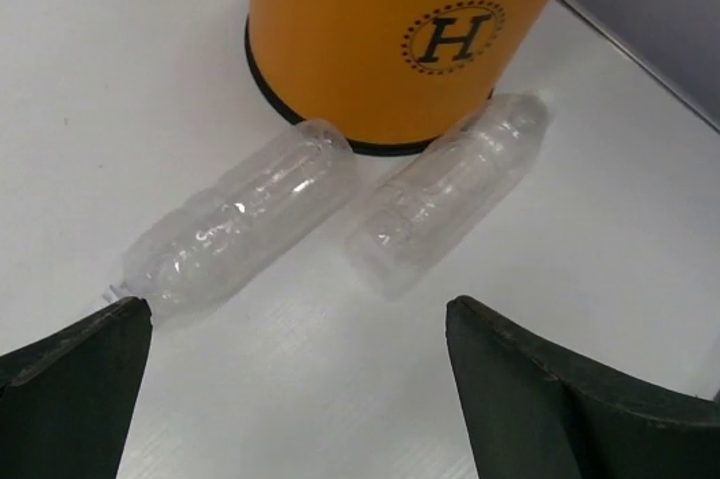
Input: Is the bottle at column 420, row 213 skinnier than 30 mm?
A: Yes
B: No
Output: B
Input: If someone slid the bottle at column 420, row 213 over to the orange bin at column 390, row 21, would it travel up or down in the frame?
A: up
B: down
Output: A
